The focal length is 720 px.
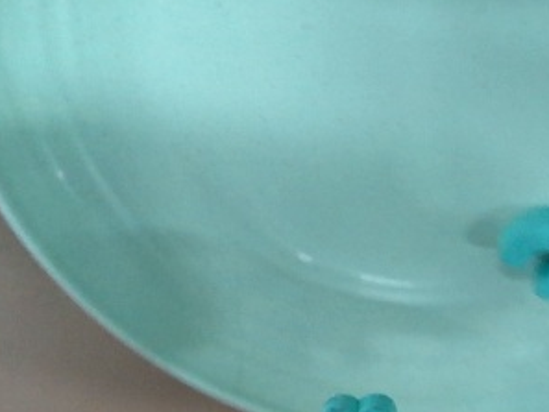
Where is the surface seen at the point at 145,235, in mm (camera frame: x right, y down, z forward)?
(-33, 8, 195)

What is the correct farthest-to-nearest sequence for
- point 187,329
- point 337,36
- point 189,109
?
point 187,329 > point 189,109 > point 337,36

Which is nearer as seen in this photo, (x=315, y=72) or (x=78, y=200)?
(x=315, y=72)

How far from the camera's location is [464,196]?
0.171m

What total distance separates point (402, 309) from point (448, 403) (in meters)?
0.030

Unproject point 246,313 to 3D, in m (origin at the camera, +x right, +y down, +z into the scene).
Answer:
(-0.007, 0.030, 0.204)

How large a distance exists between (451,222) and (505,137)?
0.027m

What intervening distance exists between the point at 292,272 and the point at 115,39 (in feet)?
0.245

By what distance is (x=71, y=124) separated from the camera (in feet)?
0.590

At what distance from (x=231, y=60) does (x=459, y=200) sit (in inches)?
2.51

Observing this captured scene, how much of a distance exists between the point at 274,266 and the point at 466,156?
0.063 m

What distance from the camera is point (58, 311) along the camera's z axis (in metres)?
0.243

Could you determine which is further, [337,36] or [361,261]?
[361,261]

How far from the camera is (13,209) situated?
0.597 ft

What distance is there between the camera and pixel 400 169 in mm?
172

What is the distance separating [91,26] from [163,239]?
0.058 m

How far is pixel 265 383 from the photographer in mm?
204

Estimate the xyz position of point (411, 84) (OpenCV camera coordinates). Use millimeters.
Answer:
(31, -28, 159)

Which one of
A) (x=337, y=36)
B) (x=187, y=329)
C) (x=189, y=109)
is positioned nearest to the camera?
(x=337, y=36)

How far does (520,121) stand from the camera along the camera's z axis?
0.157 metres

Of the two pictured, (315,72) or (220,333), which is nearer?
(315,72)

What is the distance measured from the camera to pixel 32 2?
0.163 metres

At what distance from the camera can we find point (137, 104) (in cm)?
17.9
